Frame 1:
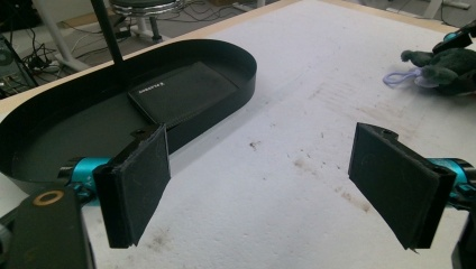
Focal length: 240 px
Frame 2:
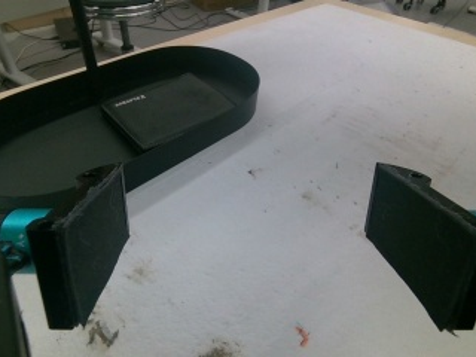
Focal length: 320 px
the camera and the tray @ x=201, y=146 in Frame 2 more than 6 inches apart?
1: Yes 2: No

1

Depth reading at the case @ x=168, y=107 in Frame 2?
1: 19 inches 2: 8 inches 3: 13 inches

3

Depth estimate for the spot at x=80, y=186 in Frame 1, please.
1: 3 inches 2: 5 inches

1

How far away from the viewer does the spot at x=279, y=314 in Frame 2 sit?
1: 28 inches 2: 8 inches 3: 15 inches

2

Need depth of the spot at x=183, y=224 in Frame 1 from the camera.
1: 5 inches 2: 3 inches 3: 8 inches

3

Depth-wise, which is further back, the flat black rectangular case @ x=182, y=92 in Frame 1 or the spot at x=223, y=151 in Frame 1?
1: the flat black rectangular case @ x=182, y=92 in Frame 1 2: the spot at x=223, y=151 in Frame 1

1

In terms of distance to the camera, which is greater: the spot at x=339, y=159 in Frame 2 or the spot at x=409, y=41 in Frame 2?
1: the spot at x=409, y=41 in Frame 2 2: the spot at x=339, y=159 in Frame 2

1

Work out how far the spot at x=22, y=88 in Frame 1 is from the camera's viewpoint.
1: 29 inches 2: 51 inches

2

